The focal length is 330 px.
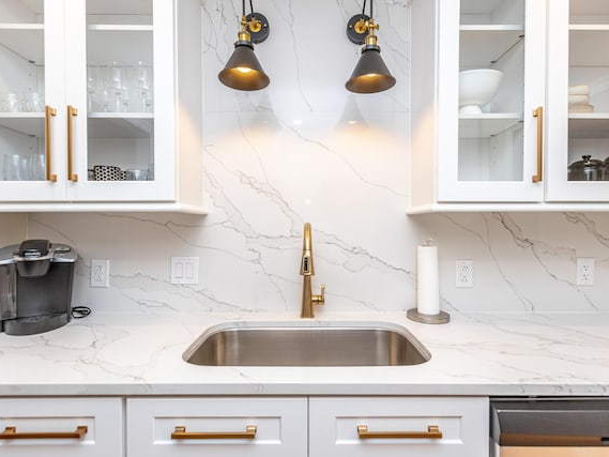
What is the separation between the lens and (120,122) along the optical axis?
3.80 feet

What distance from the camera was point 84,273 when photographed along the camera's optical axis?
4.71 feet

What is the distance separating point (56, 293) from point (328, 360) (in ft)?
3.48

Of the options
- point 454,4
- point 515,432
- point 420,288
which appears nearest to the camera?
point 515,432

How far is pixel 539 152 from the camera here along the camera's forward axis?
3.52 ft

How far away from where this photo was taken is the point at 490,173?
1113mm

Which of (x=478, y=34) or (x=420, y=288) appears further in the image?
(x=420, y=288)

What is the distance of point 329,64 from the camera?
55.8 inches

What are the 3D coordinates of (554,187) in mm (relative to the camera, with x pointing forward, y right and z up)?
(1083, 828, 134)

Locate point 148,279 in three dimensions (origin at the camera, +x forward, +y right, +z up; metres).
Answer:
(1.44, -0.67, -0.22)

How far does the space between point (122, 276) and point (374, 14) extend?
61.3 inches

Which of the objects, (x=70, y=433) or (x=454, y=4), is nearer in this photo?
(x=70, y=433)

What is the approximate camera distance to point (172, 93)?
112 centimetres

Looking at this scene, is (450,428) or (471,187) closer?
(450,428)

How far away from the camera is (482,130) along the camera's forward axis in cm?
112

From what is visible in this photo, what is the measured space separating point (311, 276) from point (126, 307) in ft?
2.64

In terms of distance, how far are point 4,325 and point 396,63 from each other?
5.90ft

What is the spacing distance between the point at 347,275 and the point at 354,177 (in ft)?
1.40

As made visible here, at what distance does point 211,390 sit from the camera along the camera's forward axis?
817mm

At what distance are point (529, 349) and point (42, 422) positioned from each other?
4.47ft

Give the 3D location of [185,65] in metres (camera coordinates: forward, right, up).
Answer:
(1.23, -0.44, 0.60)

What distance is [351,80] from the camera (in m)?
1.16

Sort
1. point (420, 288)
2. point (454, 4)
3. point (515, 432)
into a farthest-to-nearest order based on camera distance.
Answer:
1. point (420, 288)
2. point (454, 4)
3. point (515, 432)
